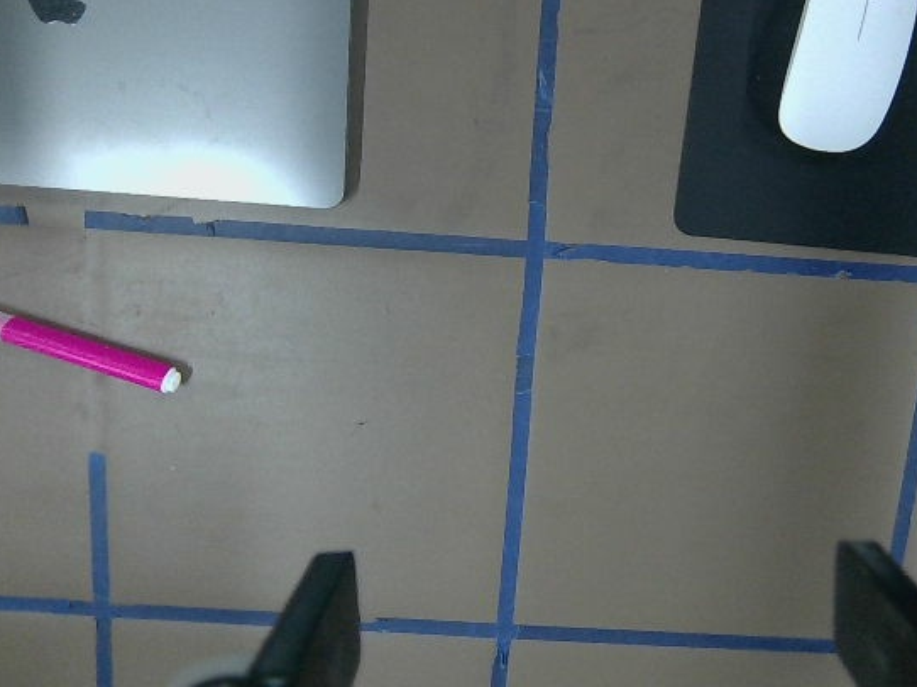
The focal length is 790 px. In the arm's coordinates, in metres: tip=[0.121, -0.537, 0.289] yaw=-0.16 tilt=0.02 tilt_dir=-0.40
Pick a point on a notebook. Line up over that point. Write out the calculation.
Notebook: pixel (170, 10)
Going straight down, the gripper lands at: (542, 321)
Error right in the image ≈ -0.194 m
Error up in the image ≈ 0.172 m
Image right, in the arm's axes = (cos(yaw), sin(yaw)) = (cos(-0.16), sin(-0.16)) = (0.987, -0.159)
Image up, in the arm's axes = (-sin(yaw), cos(yaw)) = (0.159, 0.987)
Move = error right * image right + error up * image up = -0.194 * (0.987, -0.159) + 0.172 * (0.159, 0.987) = (-0.164, 0.201) m
New position = tip + move = (0.121, -0.537) + (-0.164, 0.201) = (-0.043, -0.336) m
Distance to move = sqrt((-0.164)^2 + 0.201^2) = 0.259 m
Already lined up (within 0.02 m)? 0.259 >= 0.02, so no
